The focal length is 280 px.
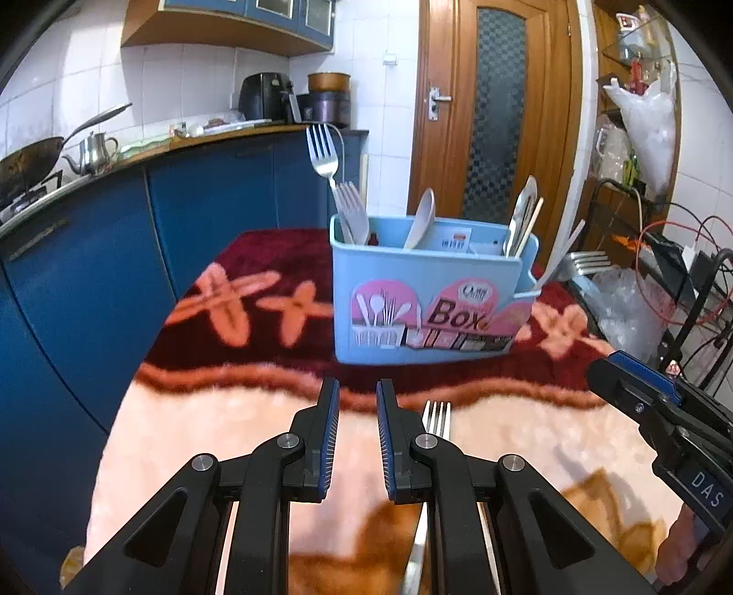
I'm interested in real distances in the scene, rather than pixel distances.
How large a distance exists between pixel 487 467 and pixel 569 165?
5.210ft

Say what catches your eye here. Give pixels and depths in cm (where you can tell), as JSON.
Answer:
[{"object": "light blue utensil box", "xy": [426, 302], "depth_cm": 21.0}, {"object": "spoon", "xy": [424, 218], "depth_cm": 20.8}, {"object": "steel fork", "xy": [436, 418], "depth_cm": 20.4}, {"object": "blanket", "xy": [206, 435], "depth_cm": 18.0}, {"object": "wok", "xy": [28, 163]}, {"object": "wooden door", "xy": [495, 105], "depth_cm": 97.1}]

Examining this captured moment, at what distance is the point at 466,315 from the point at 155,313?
69.2 centimetres

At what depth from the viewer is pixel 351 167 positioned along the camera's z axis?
53.51 inches

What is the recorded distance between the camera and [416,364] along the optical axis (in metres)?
0.255

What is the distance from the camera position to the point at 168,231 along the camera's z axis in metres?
0.543

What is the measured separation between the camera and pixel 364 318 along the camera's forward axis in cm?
22.0

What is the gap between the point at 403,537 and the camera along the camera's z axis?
0.133 m

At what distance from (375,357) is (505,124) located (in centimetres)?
140.2

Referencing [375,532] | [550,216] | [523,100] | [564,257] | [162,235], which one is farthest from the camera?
[550,216]

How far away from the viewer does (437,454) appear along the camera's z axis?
7.1 centimetres

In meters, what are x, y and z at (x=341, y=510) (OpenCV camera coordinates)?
(-0.012, 0.126, 0.148)

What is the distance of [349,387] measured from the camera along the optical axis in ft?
0.757

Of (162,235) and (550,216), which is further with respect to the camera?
(550,216)

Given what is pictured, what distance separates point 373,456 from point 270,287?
0.810 feet

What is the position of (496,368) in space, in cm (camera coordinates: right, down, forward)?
(13.3, 5.4, 25.1)

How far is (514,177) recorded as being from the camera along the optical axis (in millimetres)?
1155

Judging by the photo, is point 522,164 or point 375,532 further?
point 522,164
